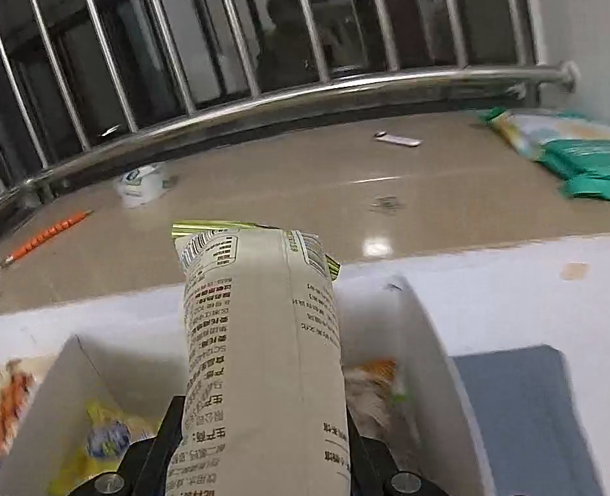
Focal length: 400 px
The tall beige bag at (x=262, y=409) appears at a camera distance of 7.9 cm.
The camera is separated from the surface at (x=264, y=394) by 8.2 cm.
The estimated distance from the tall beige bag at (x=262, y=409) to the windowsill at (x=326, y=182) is 44.0 cm.
